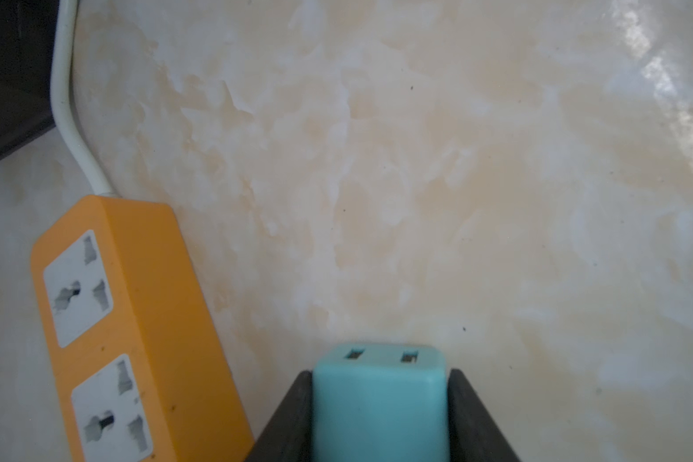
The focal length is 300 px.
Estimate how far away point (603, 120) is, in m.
0.095
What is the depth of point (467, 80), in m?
0.108
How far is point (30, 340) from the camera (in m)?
0.166
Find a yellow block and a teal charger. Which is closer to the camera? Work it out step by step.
Yellow block: pixel (175, 396), depth ≈ 10.4 cm
Teal charger: pixel (379, 385), depth ≈ 8.0 cm
Depths: 8.0 < 10.4
Closer: teal charger
